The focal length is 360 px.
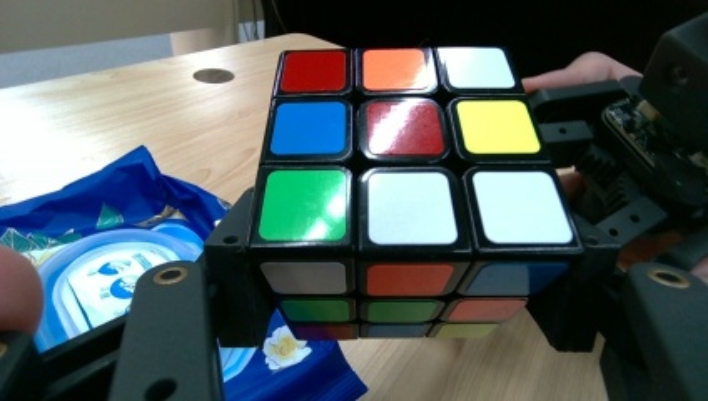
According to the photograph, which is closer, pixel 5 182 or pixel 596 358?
pixel 596 358

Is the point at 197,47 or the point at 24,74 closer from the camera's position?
the point at 24,74

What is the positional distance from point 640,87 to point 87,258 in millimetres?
258

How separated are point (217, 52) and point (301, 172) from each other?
1.722ft

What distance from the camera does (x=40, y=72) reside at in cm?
127.3

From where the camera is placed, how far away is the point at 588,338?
0.078m

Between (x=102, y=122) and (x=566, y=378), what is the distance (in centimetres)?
41.5

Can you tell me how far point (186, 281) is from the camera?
2.72 inches

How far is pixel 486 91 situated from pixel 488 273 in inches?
1.71

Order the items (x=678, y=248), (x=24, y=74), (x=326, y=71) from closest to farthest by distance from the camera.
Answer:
(x=326, y=71)
(x=678, y=248)
(x=24, y=74)

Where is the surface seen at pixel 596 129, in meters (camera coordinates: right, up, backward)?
(0.102, 0.030, -0.151)

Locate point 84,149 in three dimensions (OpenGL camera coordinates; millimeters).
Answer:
(-225, 43, -300)

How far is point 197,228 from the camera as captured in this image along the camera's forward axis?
22.3 cm

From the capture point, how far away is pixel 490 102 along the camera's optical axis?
84 millimetres

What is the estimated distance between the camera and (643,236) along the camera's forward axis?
0.462 ft

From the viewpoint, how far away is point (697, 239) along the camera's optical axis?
0.388 ft

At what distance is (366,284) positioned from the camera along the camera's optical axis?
0.252ft

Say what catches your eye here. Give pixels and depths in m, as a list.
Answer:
- cube [401, 176]: 0.074 m
